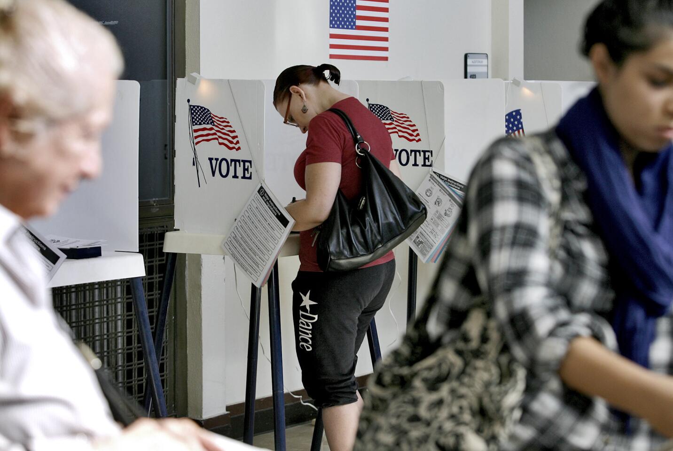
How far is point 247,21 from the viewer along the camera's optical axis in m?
7.41

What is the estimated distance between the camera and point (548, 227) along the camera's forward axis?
224 centimetres

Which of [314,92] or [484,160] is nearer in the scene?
[484,160]

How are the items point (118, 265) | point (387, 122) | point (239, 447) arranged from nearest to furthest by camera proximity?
point (239, 447)
point (118, 265)
point (387, 122)

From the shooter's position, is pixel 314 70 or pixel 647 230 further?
pixel 314 70

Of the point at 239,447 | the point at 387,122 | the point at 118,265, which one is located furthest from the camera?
the point at 387,122

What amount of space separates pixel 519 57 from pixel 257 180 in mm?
4430

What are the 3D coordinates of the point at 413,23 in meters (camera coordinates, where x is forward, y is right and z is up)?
(8.91, 0.41, 1.07)

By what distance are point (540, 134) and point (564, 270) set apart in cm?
25

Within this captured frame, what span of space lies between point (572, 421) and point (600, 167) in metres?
0.34

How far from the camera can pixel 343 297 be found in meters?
5.32

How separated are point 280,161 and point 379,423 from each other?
4.02 meters

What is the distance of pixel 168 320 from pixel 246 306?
0.42 metres

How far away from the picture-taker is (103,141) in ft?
18.0

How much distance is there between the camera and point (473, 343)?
7.55 ft

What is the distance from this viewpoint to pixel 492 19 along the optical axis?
980cm

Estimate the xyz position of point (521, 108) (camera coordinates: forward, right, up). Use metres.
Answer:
(7.24, 0.80, 0.50)

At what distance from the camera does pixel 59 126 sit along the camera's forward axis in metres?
1.74

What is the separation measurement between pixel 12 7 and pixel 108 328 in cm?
526

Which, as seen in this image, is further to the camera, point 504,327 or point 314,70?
point 314,70

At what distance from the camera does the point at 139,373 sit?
716cm

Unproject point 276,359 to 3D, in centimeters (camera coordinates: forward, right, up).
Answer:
(571, -20, -46)

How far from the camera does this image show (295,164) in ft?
19.5
